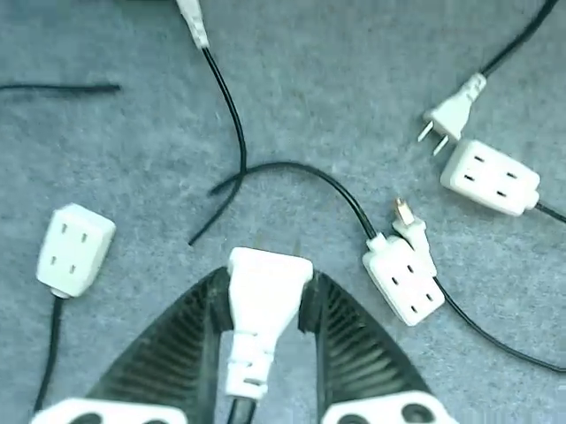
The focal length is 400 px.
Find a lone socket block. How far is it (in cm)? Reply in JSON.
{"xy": [74, 249], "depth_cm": 23.3}
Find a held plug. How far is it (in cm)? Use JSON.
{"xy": [262, 305], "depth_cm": 11.4}
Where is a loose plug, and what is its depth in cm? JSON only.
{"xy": [452, 113], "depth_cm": 23.3}
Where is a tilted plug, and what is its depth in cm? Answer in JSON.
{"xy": [408, 227], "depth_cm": 23.5}
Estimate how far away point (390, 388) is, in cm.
8.2
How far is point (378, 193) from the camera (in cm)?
24.9
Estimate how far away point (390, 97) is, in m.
0.241
